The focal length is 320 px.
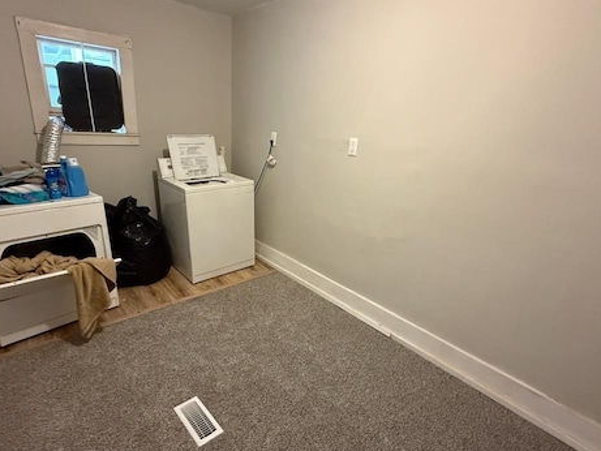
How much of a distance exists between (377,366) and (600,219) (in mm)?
1237

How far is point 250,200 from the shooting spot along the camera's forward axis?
274 centimetres

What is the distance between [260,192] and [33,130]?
1.70 metres

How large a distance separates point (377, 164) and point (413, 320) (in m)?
0.98

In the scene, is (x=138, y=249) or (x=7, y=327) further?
(x=138, y=249)

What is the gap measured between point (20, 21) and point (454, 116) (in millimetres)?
2688

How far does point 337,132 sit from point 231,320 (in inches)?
57.1

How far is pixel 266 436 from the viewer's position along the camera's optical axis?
1373 mm

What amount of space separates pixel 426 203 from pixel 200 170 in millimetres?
1913

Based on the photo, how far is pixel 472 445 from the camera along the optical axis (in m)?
1.38

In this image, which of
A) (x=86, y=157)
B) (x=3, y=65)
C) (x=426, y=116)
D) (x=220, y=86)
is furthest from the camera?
(x=220, y=86)

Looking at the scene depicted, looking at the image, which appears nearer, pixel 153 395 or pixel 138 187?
pixel 153 395

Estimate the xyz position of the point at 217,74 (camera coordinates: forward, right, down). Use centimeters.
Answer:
(302, -76, -137)

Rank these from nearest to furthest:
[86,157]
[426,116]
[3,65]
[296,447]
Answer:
[296,447], [426,116], [3,65], [86,157]

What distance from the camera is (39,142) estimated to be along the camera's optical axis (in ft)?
7.64

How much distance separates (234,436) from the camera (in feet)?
4.47

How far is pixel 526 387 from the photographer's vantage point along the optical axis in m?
1.54

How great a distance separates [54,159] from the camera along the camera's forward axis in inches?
87.6

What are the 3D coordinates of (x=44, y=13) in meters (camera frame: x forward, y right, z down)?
(2.18, -1.68, -1.39)

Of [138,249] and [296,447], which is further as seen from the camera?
[138,249]

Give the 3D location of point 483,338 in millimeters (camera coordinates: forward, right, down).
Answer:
(1670, 958, 594)

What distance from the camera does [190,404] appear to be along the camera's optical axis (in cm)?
150

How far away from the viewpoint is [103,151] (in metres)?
2.60
